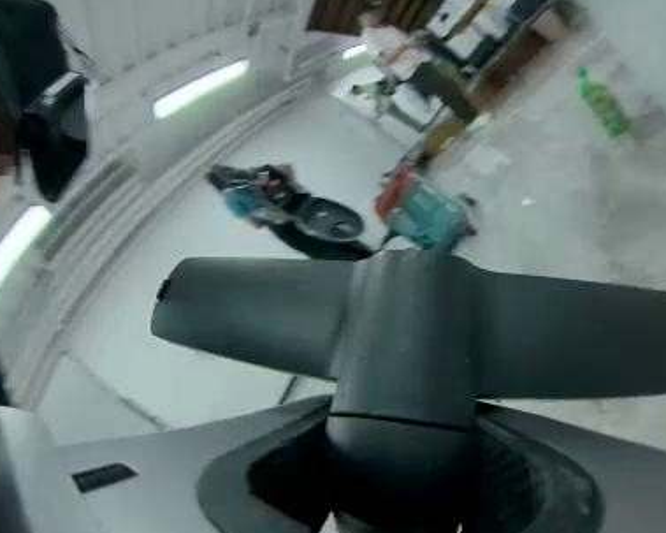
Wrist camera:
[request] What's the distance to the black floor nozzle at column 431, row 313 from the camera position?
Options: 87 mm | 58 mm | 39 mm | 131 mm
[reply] 87 mm
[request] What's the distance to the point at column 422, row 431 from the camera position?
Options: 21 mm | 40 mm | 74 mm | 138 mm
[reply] 74 mm
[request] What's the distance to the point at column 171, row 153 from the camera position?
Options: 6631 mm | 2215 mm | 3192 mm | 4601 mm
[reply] 3192 mm
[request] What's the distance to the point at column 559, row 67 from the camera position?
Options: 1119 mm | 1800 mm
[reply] 1119 mm
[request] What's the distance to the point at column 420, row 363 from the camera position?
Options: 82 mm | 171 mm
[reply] 82 mm
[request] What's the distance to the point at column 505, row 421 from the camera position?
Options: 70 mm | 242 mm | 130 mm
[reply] 70 mm
